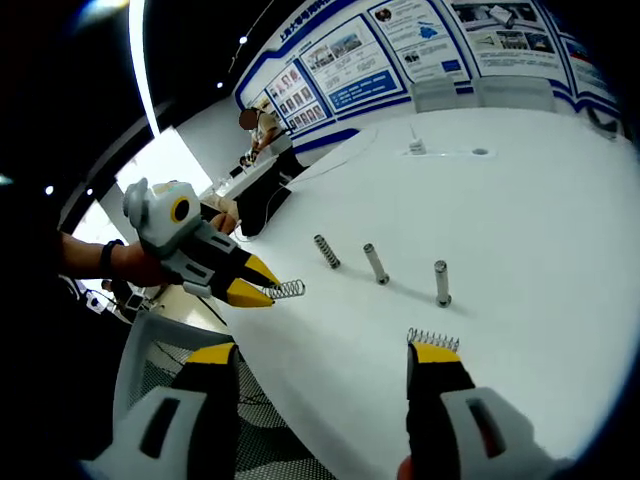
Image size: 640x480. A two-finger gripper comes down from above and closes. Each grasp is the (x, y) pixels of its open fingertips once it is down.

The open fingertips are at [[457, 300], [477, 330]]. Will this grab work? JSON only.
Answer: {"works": false, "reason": "misses"}

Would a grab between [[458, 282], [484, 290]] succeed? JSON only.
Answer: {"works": false, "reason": "misses"}

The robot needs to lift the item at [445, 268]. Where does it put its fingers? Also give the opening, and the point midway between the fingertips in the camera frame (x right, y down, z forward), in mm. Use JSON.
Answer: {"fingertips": [[427, 295], [456, 275]], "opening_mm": 37, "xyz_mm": [112, 36, 175]}

